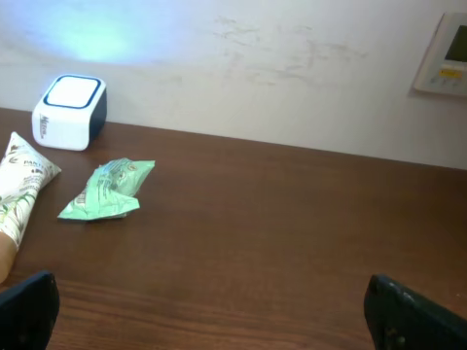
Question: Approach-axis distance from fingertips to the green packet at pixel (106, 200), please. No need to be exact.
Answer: 233 millimetres

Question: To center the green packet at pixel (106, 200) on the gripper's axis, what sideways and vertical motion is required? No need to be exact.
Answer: left by 116 millimetres, down by 101 millimetres

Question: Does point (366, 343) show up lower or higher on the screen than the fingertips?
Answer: lower

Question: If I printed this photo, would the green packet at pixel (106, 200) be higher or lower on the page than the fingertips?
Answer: higher

